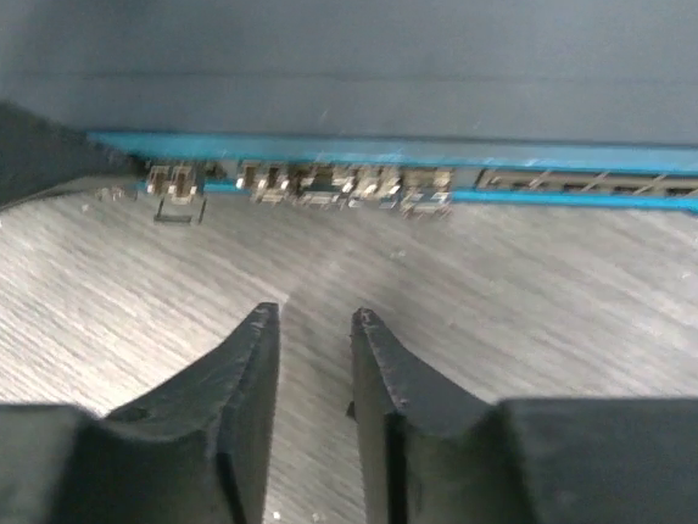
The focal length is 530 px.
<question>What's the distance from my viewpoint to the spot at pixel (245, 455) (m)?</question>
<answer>0.087</answer>
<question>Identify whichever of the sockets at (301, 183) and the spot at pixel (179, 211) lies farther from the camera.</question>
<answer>spot at pixel (179, 211)</answer>
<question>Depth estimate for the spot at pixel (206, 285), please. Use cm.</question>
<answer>16.8</answer>
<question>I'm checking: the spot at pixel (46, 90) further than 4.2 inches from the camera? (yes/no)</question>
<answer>Yes.</answer>
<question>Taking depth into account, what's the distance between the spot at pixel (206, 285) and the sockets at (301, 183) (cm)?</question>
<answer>5.2</answer>
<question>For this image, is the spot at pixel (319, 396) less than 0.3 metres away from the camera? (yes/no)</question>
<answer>Yes.</answer>
